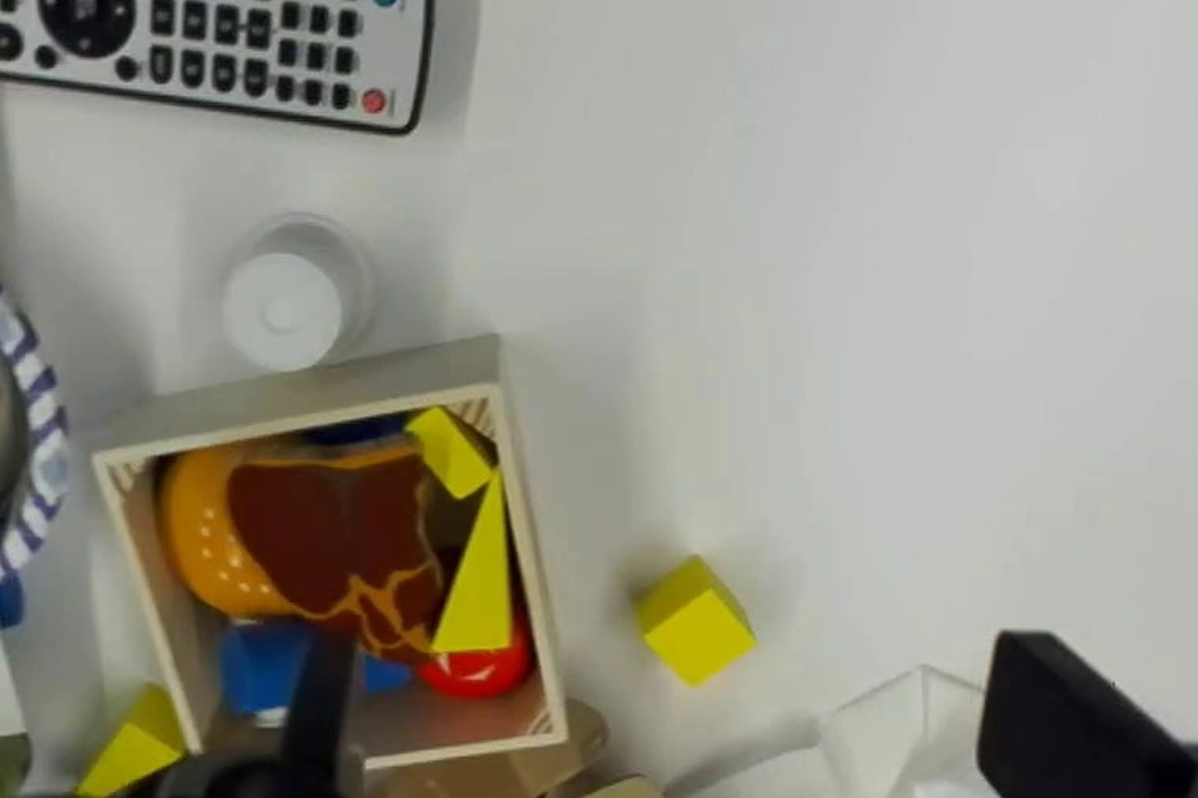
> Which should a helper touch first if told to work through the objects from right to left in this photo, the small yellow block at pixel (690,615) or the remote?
The small yellow block
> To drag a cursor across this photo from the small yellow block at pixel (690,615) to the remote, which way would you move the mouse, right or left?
Left
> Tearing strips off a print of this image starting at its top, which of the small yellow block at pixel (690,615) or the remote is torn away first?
The remote
